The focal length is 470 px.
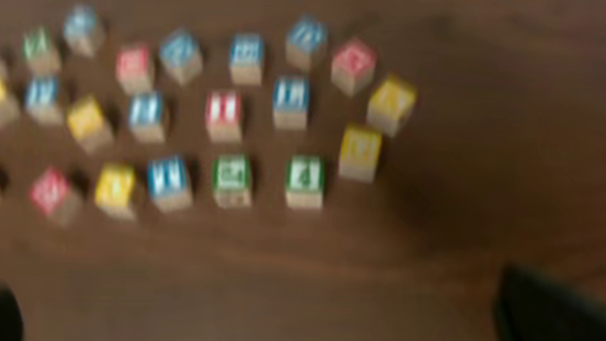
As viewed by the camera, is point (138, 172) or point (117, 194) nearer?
point (117, 194)

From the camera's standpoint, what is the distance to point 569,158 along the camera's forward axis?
1.403ft

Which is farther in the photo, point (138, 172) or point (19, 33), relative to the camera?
point (19, 33)

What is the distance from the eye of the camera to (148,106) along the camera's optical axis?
0.426 m

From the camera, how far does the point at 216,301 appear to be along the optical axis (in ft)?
1.240

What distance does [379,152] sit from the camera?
17.08 inches

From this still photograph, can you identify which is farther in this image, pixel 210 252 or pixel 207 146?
pixel 207 146

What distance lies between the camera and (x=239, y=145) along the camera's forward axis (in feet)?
1.443

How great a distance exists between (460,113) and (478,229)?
0.111 m

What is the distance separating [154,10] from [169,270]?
30.8 centimetres

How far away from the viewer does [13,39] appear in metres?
0.511

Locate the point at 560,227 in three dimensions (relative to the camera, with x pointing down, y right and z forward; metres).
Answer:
(0.044, 0.201, 0.401)

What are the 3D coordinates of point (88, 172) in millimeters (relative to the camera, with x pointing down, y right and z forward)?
(3, -206, 430)

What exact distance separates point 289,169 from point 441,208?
0.130 metres

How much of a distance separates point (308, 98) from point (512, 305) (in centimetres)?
37.9

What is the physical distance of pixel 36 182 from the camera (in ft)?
1.400

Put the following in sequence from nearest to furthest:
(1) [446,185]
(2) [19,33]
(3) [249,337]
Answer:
(3) [249,337] < (1) [446,185] < (2) [19,33]

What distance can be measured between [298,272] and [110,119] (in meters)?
0.244

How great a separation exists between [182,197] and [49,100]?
6.91 inches

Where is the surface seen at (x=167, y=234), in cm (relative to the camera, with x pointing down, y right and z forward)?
(5.6, -11.9, 40.2)

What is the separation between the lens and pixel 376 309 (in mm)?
374

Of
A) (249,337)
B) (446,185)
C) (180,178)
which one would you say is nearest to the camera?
(249,337)

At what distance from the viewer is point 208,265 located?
0.390 m
